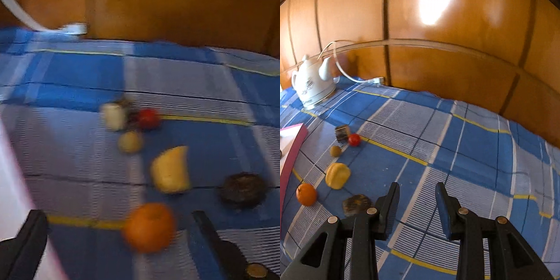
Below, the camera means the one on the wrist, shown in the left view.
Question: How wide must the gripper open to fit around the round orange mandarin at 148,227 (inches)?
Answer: around 1.7 in

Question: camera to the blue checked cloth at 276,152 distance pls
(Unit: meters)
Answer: around 0.322 m

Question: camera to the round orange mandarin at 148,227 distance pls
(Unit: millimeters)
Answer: around 205 mm

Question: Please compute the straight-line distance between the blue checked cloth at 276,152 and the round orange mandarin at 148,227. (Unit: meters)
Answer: around 0.227 m

